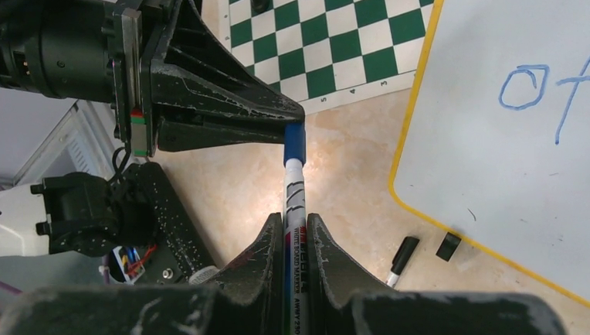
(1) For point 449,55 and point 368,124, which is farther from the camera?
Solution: point 368,124
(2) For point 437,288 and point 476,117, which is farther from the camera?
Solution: point 437,288
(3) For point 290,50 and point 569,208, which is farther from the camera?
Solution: point 290,50
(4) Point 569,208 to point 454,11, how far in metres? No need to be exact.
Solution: 0.16
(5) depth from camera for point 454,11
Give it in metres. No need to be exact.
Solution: 0.21
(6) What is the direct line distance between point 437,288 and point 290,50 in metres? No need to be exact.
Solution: 0.33
